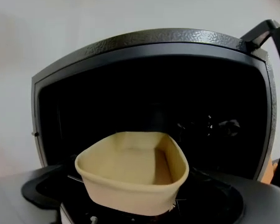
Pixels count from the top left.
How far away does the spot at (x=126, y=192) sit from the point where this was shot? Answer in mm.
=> about 51 millimetres
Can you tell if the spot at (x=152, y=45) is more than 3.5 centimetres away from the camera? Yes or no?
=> yes
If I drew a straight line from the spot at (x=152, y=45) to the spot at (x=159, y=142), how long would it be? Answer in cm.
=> about 13.3 centimetres
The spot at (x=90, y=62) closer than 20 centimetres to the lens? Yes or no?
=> yes
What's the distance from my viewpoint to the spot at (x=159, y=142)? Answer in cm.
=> about 15.0 centimetres
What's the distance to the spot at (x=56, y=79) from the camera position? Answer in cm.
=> about 9.5 centimetres
